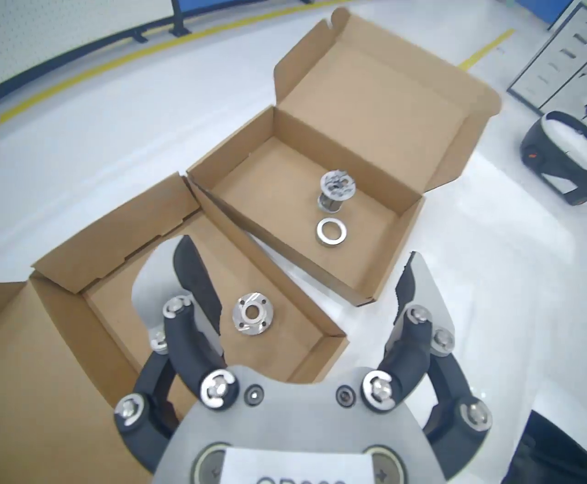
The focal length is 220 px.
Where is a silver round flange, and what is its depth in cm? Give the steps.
Pixel: (253, 313)
Edge pixels: (233, 323), (272, 305)
Apparent span = sqrt((272 - 233)^2 + (323 - 305)^2) = 43 px
Physical span: about 5.8 cm
Depth = focal length * physical span / apparent span = 220 * 5.8 / 43 = 29.7 cm
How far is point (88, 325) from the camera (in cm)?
25.0
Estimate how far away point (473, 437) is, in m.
0.06
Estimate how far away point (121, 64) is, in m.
1.04
